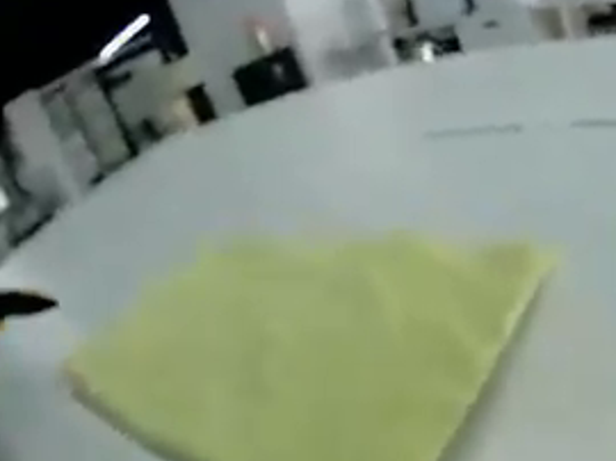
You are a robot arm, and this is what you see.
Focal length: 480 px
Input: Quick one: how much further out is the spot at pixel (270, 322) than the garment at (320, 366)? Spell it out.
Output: Seven centimetres.
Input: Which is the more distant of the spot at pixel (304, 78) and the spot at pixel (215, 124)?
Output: The spot at pixel (304, 78).
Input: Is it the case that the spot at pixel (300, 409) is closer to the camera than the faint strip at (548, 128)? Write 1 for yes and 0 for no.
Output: 1
